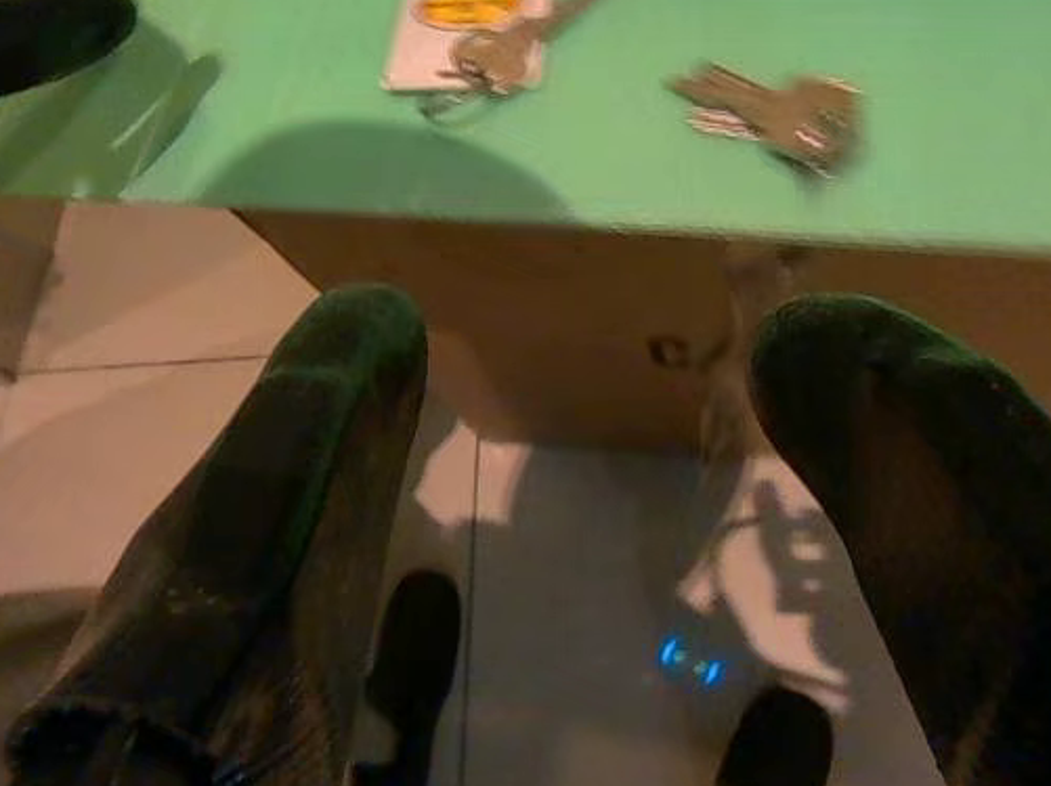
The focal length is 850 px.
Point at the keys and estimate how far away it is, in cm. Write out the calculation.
Location: (777, 114)
Opposite edges: (689, 111), (860, 132)
Apparent size = sqrt((860 - 689)^2 + (132 - 111)^2) = 172 px
Actual size ≈ 4.2 cm
Distance from the camera = focal length * actual size / apparent size = 850 * 4.2 / 172 = 20.8 cm
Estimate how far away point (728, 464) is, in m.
0.673
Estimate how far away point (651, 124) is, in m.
0.221
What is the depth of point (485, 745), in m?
0.639
